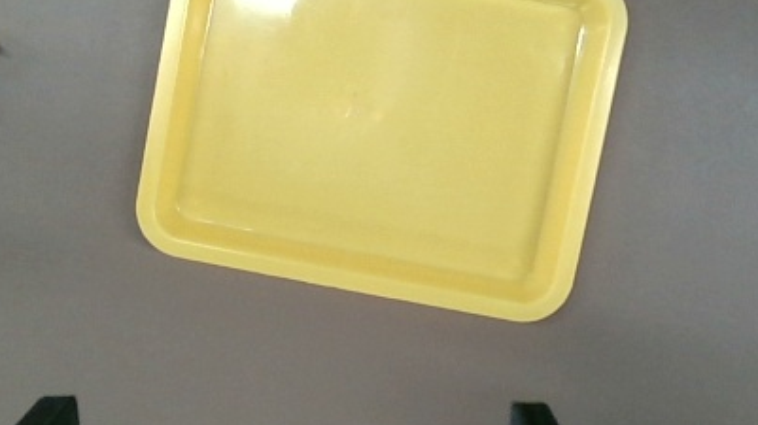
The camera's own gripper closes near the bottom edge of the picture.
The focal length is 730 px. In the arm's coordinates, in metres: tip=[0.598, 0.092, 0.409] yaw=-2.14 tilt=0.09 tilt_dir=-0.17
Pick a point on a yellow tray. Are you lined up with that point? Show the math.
Yellow tray: pixel (380, 104)
Going straight down, the gripper lands at: (350, 206)
Gap right in the image ≈ 0.025 m
Gap up in the image ≈ 0.080 m
Image right, in the arm's axes = (cos(yaw), sin(yaw)) = (cos(-2.14), sin(-2.14)) = (-0.539, -0.842)
Image up, in the arm's axes = (-sin(yaw), cos(yaw)) = (0.842, -0.539)
Move = gap right × image right + gap up × image up = 0.025 × (-0.539, -0.842) + 0.080 × (0.842, -0.539) = (0.054, -0.064) m
Goal = tip + move = (0.598, 0.092) + (0.054, -0.064) = (0.652, 0.028) m
Length of the move = √(0.054² + (-0.064)²) = 0.084 m
Lined up (within 0.02 m)? 0.084 ≥ 0.02, so no
